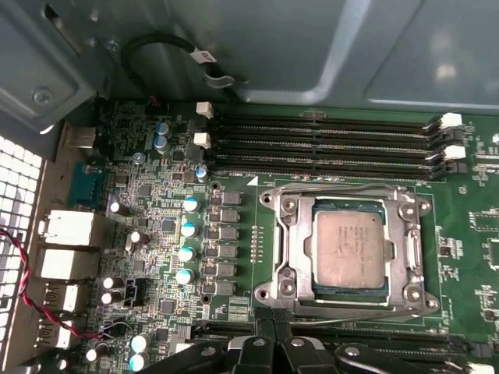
Q: To put the green motherboard @ [234, 257] where the cover @ [412, 248] is, should it go right or left in the photo?
a) left
b) right
A: b
Q: Which side of the image would the cpu @ [349, 248] move toward on its way to the green motherboard @ [234, 257], the left or the right?
a) right
b) left
A: b
Q: The cpu @ [349, 248] wider than 2 centimeters?
a) Yes
b) No
A: a
